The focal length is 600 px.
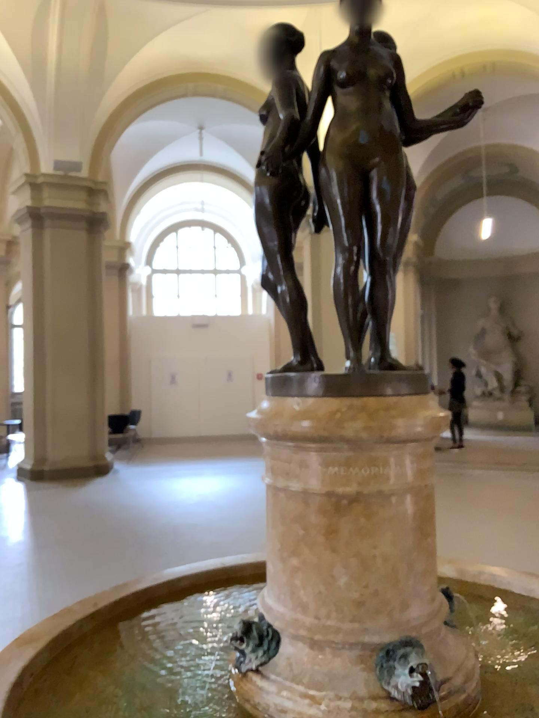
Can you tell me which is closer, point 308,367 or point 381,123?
point 381,123

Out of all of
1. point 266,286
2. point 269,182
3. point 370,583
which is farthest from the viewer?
point 266,286

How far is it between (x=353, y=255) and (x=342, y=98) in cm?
38

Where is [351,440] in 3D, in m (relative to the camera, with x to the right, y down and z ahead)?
(0.19, 0.19, 1.40)

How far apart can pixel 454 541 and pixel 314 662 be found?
1959 millimetres

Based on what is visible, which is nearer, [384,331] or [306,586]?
[306,586]

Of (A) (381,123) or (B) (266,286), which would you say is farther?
(B) (266,286)

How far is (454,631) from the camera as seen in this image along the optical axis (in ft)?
5.23

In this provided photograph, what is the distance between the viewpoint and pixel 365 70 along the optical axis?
1463mm

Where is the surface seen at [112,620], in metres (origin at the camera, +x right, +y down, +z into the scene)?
(-0.54, 0.89, 2.04)

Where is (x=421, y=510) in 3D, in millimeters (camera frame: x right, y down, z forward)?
(368, 376, 1477)

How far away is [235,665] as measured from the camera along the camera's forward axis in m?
1.50

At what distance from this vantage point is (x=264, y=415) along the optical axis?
58.3 inches

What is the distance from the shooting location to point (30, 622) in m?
3.88

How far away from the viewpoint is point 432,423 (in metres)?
1.44

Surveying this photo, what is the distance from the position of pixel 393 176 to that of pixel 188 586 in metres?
1.67

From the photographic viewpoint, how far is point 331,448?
55.7 inches

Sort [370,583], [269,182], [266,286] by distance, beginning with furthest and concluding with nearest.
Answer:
1. [266,286]
2. [269,182]
3. [370,583]

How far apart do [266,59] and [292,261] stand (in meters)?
0.56

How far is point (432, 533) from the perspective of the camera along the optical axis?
152 centimetres

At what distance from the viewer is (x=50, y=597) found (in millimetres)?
4191

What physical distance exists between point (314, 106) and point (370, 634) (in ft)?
4.29

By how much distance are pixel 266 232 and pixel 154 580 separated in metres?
1.39
